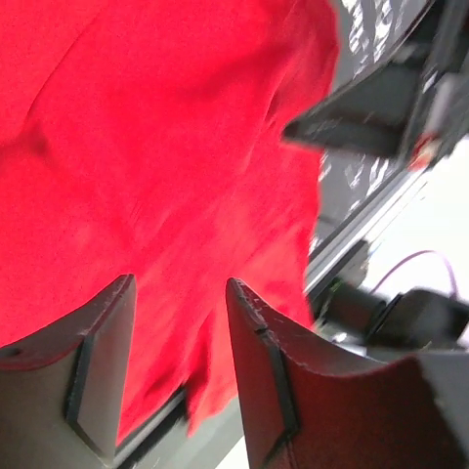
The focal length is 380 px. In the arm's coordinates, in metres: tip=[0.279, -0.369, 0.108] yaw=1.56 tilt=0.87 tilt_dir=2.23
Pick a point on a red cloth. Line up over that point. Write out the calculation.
Red cloth: at (64, 146)
Where the gripper would land: (68, 226)
Error right in the image ≈ 0.002 m
Error up in the image ≈ 0.045 m
Image right, in the arm's axes = (cos(yaw), sin(yaw)) = (cos(1.56), sin(1.56)) = (0.011, 1.000)
Image up, in the arm's axes = (-sin(yaw), cos(yaw)) = (-1.000, 0.011)
Move = error right · image right + error up · image up = 0.002 · (0.011, 1.000) + 0.045 · (-1.000, 0.011) = (-0.045, 0.002) m
Goal = tip + move = (0.279, -0.369) + (-0.045, 0.002) = (0.234, -0.367) m
Distance to move = √((-0.045)² + 0.002²) = 0.045 m
Lined up before the move (within 0.02 m)? 0.045 ≥ 0.02, so no
